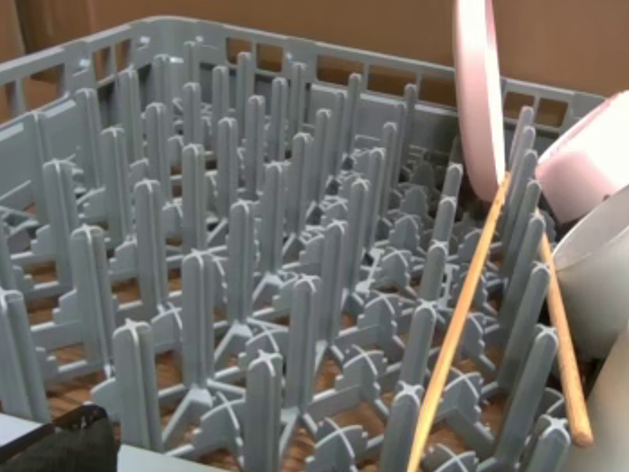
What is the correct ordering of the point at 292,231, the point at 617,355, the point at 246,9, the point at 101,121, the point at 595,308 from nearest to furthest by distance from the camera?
the point at 617,355, the point at 595,308, the point at 292,231, the point at 101,121, the point at 246,9

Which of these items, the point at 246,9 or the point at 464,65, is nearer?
the point at 464,65

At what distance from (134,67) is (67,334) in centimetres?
29.1

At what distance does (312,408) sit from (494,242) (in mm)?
220

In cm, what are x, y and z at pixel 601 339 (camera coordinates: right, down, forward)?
(14.6, 5.3, 28.2)

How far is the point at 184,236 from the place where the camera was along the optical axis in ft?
1.32

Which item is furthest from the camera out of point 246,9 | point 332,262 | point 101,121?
point 246,9

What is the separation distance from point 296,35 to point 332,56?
53mm

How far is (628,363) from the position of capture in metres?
0.19

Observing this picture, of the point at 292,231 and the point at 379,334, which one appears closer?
the point at 379,334

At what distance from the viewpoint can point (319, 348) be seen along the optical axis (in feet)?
1.09

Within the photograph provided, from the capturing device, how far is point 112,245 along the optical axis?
0.42 meters

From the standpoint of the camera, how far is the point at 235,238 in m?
0.33

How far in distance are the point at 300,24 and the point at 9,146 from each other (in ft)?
0.98

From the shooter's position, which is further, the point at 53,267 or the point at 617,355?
the point at 53,267

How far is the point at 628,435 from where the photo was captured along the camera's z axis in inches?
7.51

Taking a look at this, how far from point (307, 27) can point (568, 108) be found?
0.898ft

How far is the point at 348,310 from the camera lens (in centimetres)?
37.5

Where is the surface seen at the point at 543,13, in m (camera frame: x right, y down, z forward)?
(0.211, -0.207, 0.515)

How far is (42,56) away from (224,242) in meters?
0.19

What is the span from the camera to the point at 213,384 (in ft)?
1.00

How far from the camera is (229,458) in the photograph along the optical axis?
278 mm

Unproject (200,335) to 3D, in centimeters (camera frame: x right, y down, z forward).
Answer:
(-5.4, 4.9, 29.9)
